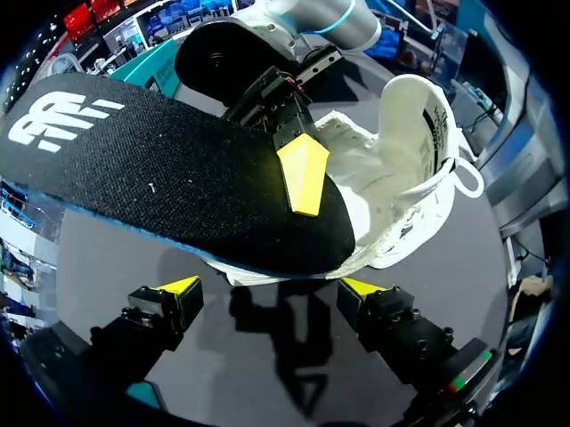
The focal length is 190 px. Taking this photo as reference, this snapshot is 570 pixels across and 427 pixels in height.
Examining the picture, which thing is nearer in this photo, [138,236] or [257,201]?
[257,201]

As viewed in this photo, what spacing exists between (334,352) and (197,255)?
0.593ft

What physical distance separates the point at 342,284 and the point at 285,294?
8.5 cm

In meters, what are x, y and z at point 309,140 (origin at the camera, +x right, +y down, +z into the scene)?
(0.015, -0.036, 0.088)

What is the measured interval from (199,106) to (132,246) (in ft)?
0.96

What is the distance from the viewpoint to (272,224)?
0.08 m

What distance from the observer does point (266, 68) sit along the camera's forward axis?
0.11 metres

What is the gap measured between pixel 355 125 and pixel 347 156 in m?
0.03

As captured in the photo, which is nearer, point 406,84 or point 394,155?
point 406,84

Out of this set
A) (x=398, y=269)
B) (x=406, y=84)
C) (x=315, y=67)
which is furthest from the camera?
(x=398, y=269)

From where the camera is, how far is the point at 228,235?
0.06 m

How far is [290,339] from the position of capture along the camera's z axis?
15.5cm

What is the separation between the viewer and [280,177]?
0.09 m

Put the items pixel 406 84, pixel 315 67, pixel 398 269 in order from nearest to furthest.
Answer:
pixel 406 84 → pixel 315 67 → pixel 398 269

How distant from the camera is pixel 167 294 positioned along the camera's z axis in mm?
67

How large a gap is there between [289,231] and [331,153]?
0.254 ft

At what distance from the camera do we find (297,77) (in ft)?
0.35

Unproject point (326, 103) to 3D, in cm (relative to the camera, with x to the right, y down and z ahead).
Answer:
(8.4, -19.6, 28.9)

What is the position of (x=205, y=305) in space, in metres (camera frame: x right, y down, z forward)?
(-0.078, 0.098, 0.172)

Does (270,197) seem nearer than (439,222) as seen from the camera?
Yes

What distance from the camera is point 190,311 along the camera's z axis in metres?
0.08

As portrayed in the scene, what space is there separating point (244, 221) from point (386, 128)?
111 mm

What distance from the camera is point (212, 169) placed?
0.217ft
